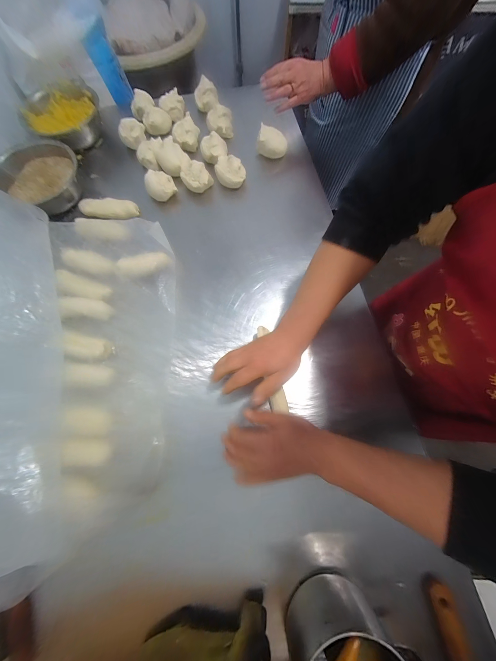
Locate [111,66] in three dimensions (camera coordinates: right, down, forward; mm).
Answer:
(-389, -750, 641)

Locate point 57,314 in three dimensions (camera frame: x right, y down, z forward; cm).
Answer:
(-36.9, -3.0, 43.7)

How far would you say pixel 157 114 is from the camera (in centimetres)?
60.7

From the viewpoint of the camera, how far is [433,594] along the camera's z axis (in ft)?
1.112

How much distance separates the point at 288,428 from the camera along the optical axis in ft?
1.055

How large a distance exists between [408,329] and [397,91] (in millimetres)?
695

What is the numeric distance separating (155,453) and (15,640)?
0.320m

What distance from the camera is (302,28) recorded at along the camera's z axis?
1.043m

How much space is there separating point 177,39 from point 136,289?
119.4 cm

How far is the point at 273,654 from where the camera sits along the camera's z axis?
0.371 m

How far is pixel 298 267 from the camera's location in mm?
513

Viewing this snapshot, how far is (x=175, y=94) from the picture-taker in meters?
0.645

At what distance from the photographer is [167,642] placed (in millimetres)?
317

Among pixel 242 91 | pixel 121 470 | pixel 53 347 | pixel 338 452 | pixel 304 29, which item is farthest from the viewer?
pixel 304 29

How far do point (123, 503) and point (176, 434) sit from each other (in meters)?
0.126

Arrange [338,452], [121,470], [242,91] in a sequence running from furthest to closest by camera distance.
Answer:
1. [242,91]
2. [121,470]
3. [338,452]

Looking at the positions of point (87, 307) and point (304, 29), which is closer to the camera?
point (87, 307)

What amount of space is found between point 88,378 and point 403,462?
0.520 metres

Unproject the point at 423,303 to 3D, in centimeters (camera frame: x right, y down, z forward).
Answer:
(29.0, -4.4, 37.3)

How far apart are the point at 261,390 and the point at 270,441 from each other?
0.070 meters

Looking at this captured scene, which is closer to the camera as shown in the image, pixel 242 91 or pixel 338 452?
pixel 338 452

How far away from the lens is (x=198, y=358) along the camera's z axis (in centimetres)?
46.2

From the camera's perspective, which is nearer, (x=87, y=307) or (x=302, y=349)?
(x=302, y=349)
